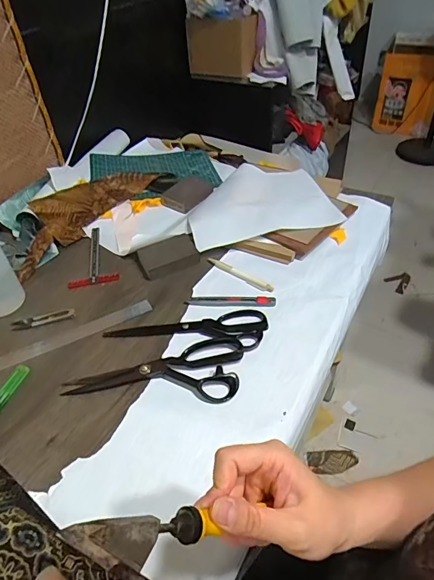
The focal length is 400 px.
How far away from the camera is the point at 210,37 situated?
1222 millimetres

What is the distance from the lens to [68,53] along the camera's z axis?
118.0 centimetres

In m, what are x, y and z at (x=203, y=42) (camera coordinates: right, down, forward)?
(-0.041, -0.762, 1.235)

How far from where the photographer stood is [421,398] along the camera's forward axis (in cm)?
125.4

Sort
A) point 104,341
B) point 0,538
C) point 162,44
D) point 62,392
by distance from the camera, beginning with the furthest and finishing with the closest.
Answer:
point 162,44 → point 104,341 → point 62,392 → point 0,538

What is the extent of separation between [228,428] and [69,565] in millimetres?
292

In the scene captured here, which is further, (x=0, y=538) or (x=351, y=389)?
(x=351, y=389)

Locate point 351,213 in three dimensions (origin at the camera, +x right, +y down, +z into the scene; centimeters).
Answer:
(26.1, -14.8, 77.8)

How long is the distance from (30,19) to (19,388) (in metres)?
1.094

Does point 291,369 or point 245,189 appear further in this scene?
point 245,189

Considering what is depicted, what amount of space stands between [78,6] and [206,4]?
1.175ft

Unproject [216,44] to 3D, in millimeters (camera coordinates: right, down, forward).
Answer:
(-1, -749, 1224)

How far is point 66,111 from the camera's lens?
1295 millimetres

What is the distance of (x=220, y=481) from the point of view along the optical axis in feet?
0.915

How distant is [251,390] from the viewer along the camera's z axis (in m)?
0.524

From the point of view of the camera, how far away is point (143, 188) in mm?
916

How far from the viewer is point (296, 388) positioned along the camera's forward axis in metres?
0.532

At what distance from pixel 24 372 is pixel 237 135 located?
1.164 metres

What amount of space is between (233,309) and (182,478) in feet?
0.856

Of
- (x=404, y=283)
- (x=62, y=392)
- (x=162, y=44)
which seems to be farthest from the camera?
(x=404, y=283)

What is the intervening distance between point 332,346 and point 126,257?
0.399 metres

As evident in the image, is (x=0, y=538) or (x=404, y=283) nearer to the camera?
(x=0, y=538)

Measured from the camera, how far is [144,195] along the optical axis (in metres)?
0.902
